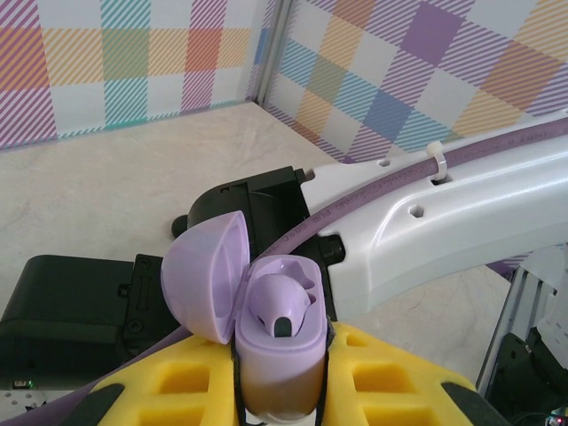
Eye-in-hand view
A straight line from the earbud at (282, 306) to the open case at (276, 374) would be 0.5 in long.
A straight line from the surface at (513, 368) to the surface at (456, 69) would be 20.5 in long.
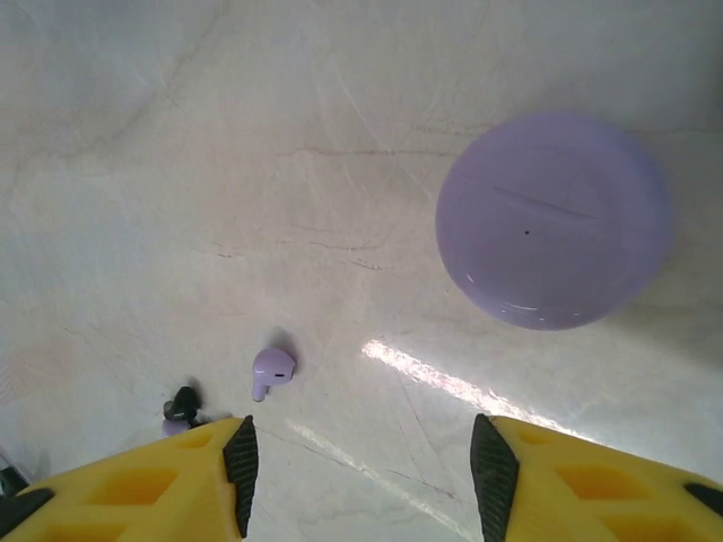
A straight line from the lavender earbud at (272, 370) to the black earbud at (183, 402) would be 3.0 in long.
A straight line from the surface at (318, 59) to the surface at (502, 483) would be 5.0 in long.
